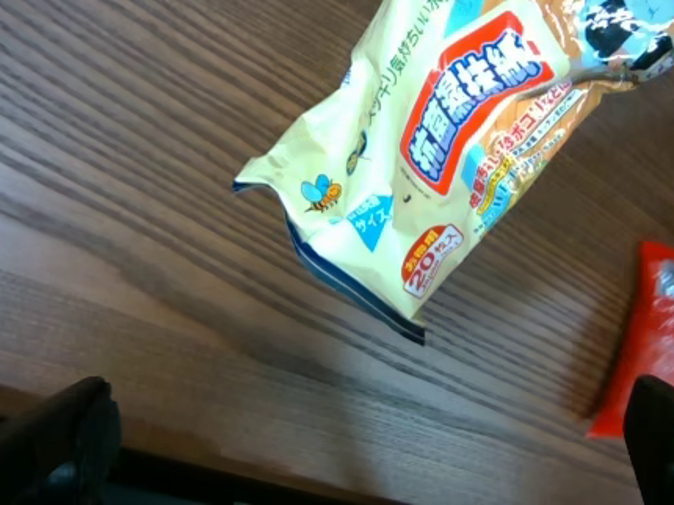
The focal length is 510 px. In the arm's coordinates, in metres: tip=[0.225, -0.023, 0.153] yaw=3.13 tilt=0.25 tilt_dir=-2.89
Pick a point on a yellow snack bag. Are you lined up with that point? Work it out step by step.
Yellow snack bag: at (522, 25)
Where the gripper would land: (297, 191)
Gap right in the picture ≈ 0.094 m
Gap up in the picture ≈ 0.064 m
Picture right, in the arm's axes = (cos(yaw), sin(yaw)) = (cos(3.13), sin(3.13)) = (-1.000, 0.012)
Picture up, in the arm's axes = (-sin(yaw), cos(yaw)) = (-0.012, -1.000)
Move = gap right × picture right + gap up × picture up = 0.094 × (-1.000, 0.012) + 0.064 × (-0.012, -1.000) = (-0.095, -0.063) m
Target = tip + move = (0.225, -0.023) + (-0.095, -0.063) = (0.130, -0.086) m
Length of the move = √((-0.095)² + (-0.063)²) = 0.114 m
Lined up (within 0.02 m)? 0.114 ≥ 0.02, so no
